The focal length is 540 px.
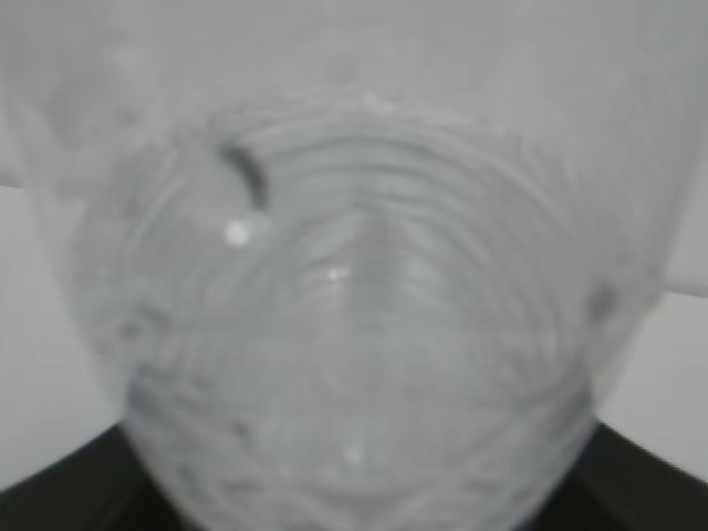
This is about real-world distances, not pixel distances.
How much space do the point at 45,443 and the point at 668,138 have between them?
0.438m

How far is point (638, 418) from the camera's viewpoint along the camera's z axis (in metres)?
0.325

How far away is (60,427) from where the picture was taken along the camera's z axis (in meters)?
0.301

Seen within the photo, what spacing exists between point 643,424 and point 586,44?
244 millimetres

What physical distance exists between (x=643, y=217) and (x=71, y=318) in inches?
16.52

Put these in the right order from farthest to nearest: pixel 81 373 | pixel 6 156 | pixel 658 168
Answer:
pixel 6 156 > pixel 658 168 > pixel 81 373

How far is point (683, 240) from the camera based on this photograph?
0.423m

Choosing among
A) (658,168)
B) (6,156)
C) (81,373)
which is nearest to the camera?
(81,373)

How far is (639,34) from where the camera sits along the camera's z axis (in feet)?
1.163

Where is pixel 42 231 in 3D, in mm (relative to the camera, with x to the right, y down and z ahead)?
(-255, -11, 445)

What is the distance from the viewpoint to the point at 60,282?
0.398 metres

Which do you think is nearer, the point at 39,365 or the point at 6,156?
the point at 39,365

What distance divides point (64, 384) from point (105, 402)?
31 millimetres

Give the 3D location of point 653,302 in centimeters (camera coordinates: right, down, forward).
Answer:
(22.6, 4.3, 41.6)

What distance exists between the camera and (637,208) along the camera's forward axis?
41.4 centimetres

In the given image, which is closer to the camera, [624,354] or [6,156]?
[624,354]

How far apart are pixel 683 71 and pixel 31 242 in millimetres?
496

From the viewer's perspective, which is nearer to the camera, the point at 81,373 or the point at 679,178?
the point at 81,373

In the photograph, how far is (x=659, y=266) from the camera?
43.4cm

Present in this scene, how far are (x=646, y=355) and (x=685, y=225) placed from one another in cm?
11.5

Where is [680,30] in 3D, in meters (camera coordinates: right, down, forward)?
(0.206, -0.137, 0.347)

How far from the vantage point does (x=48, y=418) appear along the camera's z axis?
305 millimetres

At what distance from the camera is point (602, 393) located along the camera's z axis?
340 mm
